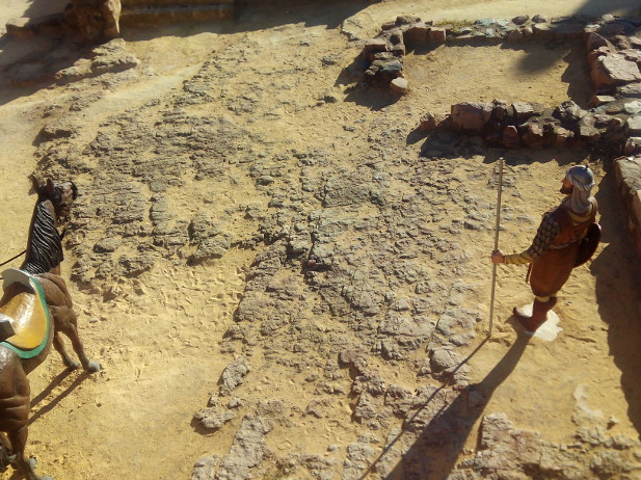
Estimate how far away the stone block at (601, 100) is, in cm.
763.7
